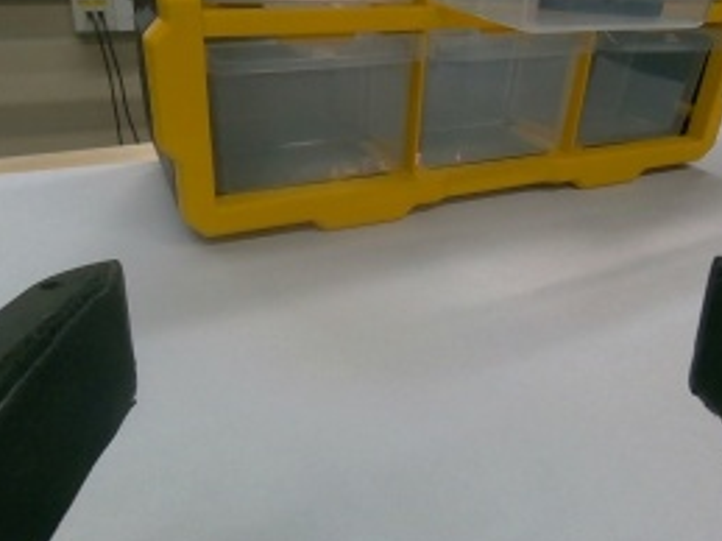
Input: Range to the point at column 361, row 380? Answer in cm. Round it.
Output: About 24 cm from the camera.
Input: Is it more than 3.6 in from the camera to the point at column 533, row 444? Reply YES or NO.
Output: YES
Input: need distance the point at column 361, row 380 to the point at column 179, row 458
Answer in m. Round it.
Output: Around 0.07 m.
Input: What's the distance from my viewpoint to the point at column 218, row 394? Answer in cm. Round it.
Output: Its depth is about 23 cm.
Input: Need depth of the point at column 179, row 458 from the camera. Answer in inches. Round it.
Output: That's 8 in.
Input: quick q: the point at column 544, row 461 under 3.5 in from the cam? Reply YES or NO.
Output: NO
